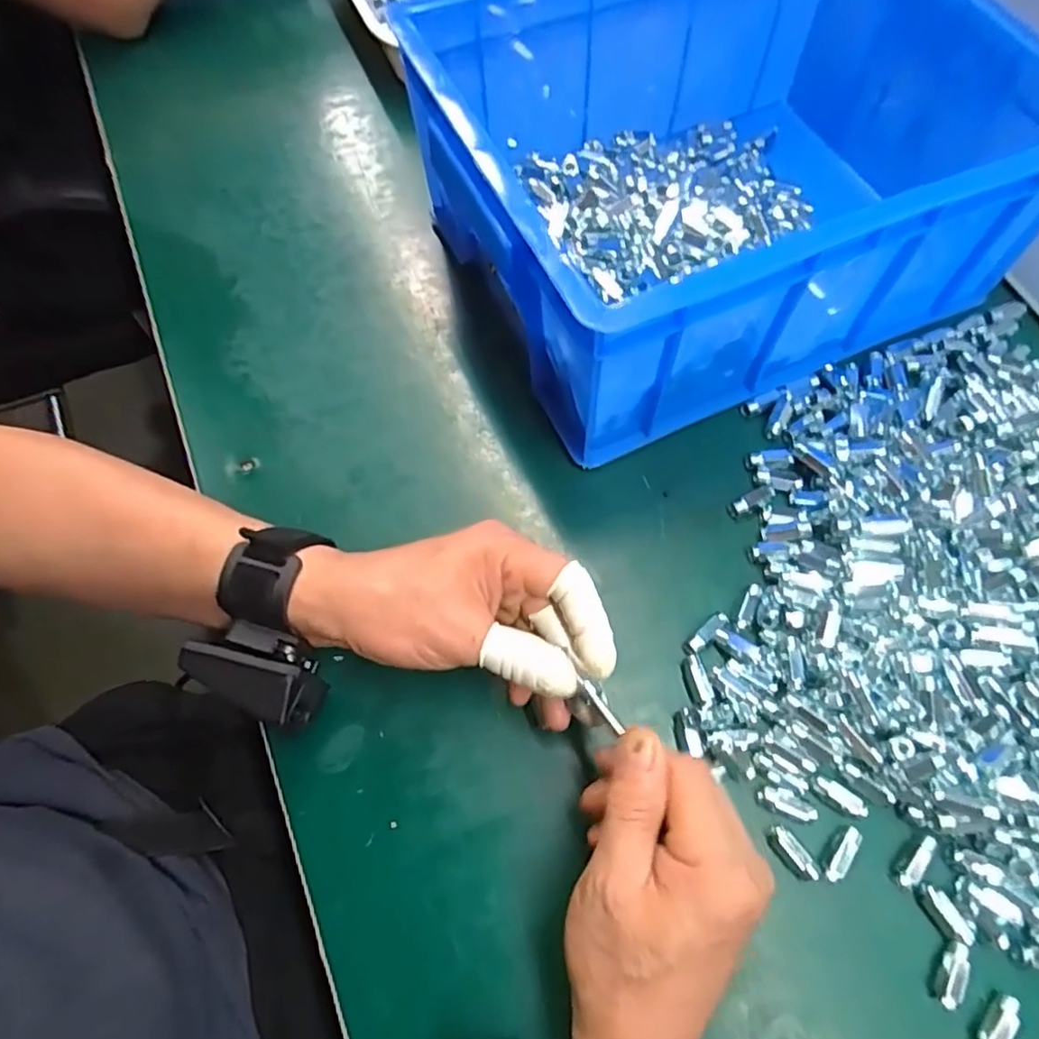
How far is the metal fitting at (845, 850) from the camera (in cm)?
30.7
